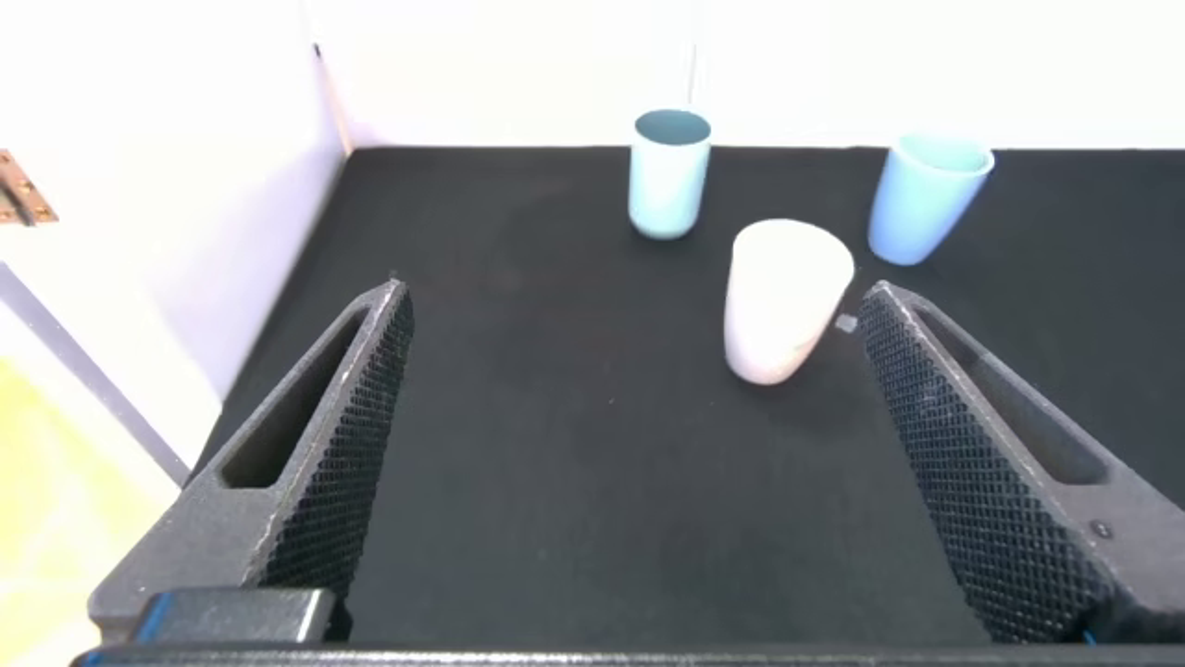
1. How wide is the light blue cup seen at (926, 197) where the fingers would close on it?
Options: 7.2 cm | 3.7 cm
7.2 cm
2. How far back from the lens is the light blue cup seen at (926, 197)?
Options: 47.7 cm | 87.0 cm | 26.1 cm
47.7 cm
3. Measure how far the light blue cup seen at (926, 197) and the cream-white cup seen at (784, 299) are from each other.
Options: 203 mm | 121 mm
203 mm
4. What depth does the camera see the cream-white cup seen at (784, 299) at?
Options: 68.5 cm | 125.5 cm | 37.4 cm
37.4 cm
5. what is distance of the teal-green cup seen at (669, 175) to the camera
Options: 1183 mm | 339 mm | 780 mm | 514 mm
514 mm
